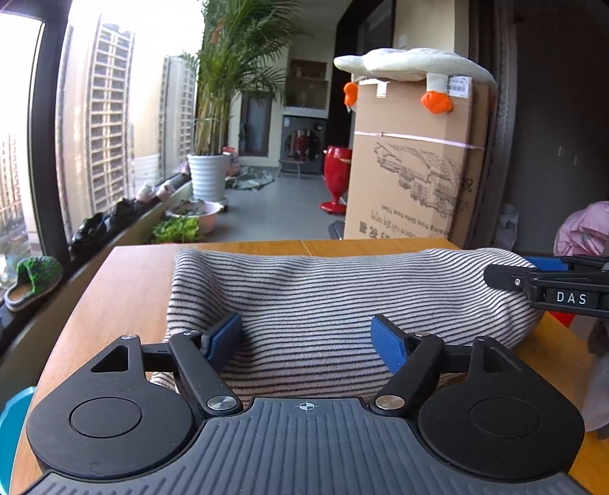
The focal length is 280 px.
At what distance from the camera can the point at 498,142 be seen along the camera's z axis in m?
1.067

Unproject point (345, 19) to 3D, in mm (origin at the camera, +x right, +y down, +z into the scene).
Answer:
(541, -3107, 2863)

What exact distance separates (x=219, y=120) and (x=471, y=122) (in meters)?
1.739

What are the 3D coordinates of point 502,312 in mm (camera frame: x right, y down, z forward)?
(138, 42, 163)

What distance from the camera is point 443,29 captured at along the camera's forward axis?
0.904 metres

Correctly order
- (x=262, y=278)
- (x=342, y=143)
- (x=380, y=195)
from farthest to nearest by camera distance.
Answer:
(x=342, y=143), (x=380, y=195), (x=262, y=278)

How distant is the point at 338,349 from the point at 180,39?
2519mm

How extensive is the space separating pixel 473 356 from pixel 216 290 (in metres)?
0.131

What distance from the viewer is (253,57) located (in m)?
1.733

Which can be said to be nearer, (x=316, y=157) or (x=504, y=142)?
(x=504, y=142)

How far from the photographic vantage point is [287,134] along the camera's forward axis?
3.754m

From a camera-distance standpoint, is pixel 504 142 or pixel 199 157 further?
pixel 199 157

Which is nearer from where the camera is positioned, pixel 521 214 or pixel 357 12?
pixel 521 214

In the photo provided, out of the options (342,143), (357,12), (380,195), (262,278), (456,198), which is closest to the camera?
(262,278)

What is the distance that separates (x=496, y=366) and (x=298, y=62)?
174.99 inches

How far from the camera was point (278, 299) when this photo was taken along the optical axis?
6.68 inches

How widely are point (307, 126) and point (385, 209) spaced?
3.185 metres

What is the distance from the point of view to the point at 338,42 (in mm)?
3213

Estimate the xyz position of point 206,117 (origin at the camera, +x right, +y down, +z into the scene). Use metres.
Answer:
(-0.717, -0.969, 1.813)

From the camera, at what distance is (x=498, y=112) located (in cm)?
100.4

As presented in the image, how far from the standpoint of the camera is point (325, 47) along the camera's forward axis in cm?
334.7

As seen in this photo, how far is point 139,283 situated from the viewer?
266mm

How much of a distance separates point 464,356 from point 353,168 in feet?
3.502
